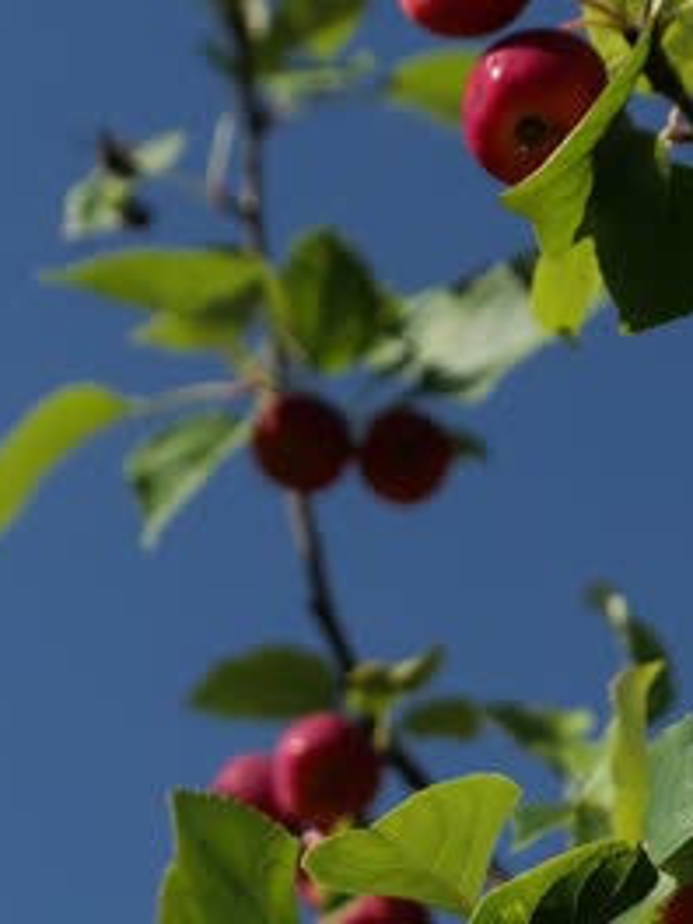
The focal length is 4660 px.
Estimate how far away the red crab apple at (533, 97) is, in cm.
65.2
